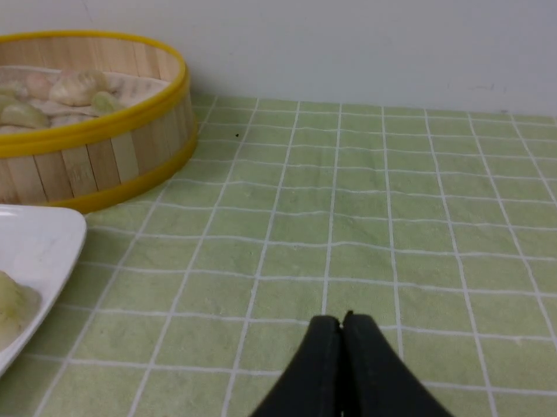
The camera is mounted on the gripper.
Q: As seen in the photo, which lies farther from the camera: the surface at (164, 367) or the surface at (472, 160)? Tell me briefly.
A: The surface at (472, 160), by depth.
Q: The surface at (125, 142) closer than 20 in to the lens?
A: yep
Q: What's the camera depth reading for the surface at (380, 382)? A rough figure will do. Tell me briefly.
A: Maybe 3 in.
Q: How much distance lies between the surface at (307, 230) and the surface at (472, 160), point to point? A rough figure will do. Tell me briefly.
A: Straight line: 8 in.
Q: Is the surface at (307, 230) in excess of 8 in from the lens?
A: yep
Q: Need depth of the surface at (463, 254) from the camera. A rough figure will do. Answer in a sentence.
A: It's 15 in away.
